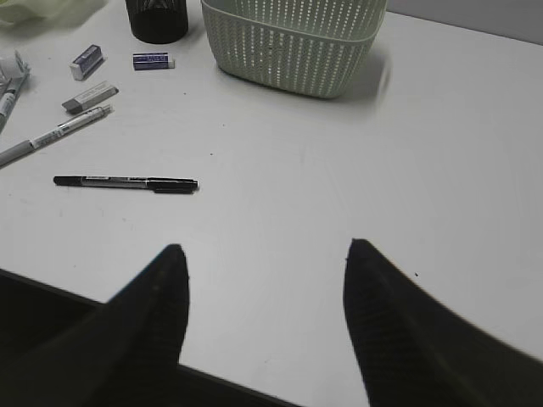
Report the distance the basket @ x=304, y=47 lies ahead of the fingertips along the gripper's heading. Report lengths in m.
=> Still 0.372 m.
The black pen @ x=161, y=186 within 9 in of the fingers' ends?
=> No.
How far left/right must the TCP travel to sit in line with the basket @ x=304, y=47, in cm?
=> Roughly 4.4 cm to the right.
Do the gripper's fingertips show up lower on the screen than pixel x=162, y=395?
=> No.
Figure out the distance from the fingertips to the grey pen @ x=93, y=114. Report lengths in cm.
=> roughly 40.2 cm
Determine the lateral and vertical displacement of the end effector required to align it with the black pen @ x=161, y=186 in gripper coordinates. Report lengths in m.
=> Shift 0.101 m to the left and 0.094 m down.
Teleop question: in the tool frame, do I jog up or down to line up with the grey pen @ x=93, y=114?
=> For pointing at the grey pen @ x=93, y=114, the required vertical shift in the gripper's own frame is down.
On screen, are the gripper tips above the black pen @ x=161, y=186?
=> No.
